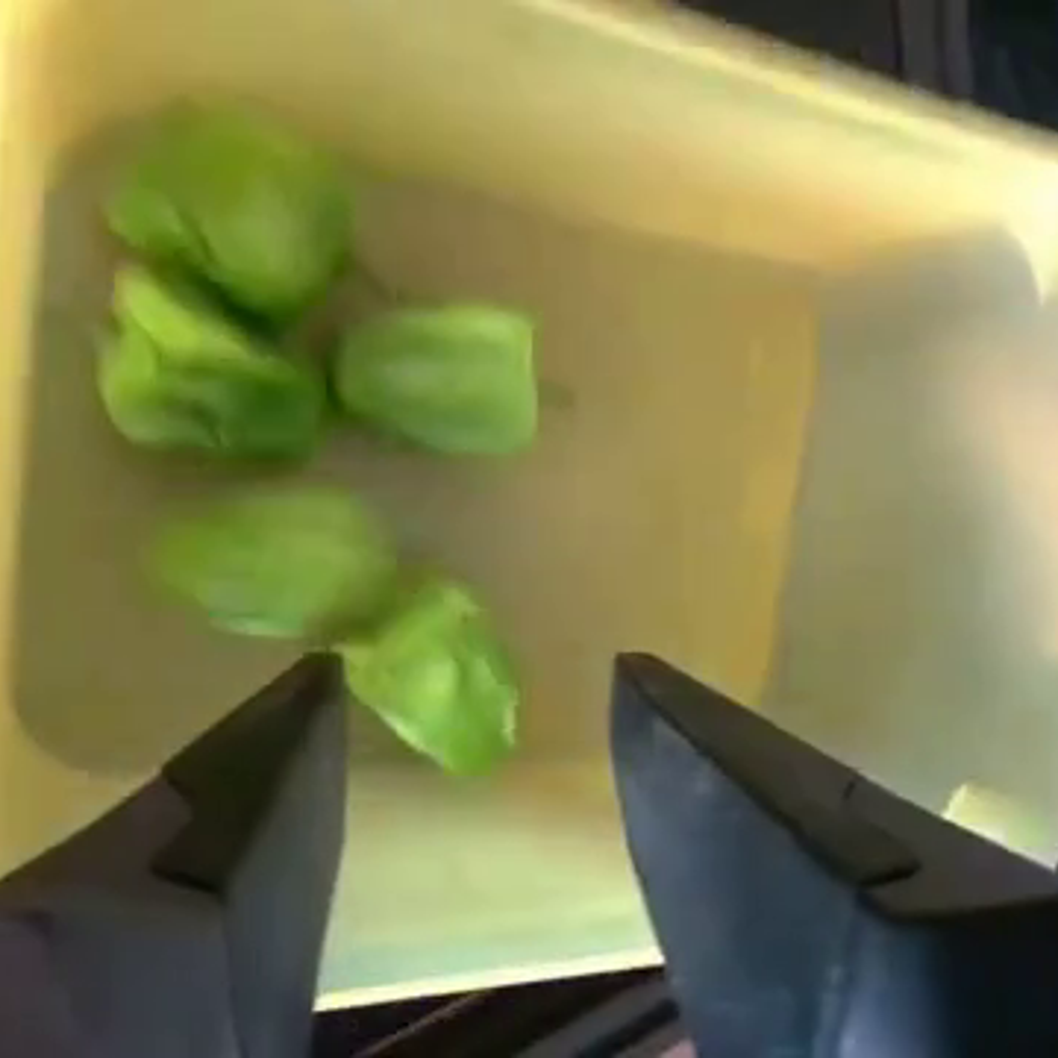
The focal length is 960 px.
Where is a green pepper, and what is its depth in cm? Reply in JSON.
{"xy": [427, 665], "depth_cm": 14.8}
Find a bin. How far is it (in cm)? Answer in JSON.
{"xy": [839, 274], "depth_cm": 19.6}
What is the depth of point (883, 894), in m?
0.058
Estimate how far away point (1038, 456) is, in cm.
16.6
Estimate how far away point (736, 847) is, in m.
0.075
